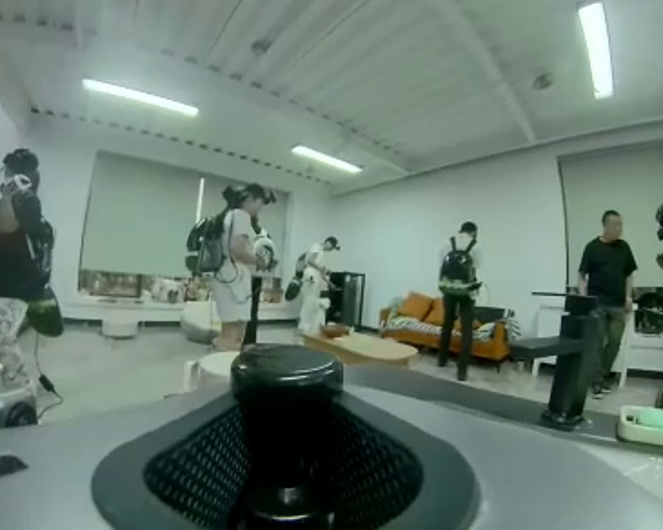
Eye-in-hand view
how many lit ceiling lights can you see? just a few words three lights
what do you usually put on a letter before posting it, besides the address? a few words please a postage stamp
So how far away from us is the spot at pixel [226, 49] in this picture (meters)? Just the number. 1.90
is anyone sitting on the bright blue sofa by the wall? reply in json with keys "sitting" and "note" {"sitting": false, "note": "the sofa is orange, not blue, and nobody is sitting on it"}
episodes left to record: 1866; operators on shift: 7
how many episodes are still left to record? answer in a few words 1866 episodes
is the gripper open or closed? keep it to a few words can't tell, no jaws clearly visible
